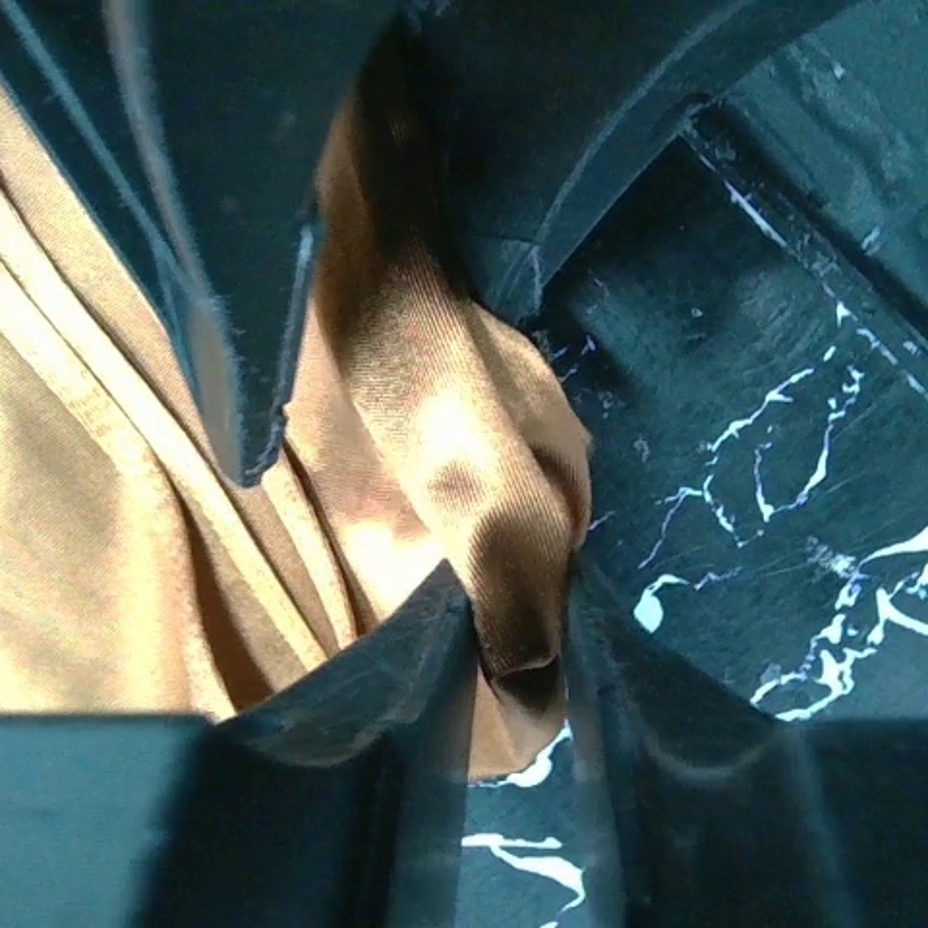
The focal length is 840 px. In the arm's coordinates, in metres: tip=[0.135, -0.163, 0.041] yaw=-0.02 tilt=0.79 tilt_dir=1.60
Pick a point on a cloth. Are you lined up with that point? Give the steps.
Cloth: at (122, 584)
Where the gripper would land if it went straight down: (518, 571)
Gap right in the image ≈ -0.083 m
Gap up in the image ≈ -0.009 m
Image right, in the arm's axes = (cos(yaw), sin(yaw)) = (cos(-0.02), sin(-0.02)) = (1.000, -0.020)
Image up, in the arm's axes = (-sin(yaw), cos(yaw)) = (0.020, 1.000)
Move = gap right * image right + gap up * image up = -0.083 * (1.000, -0.020) + (-0.009) * (0.020, 1.000) = (-0.083, -0.007) m
Target = tip + move = (0.135, -0.163) + (-0.083, -0.007) = (0.052, -0.170) m
Distance to move = sqrt((-0.083)^2 + (-0.007)^2) = 0.083 m
Lined up (within 0.02 m)? 0.083 >= 0.02, so no
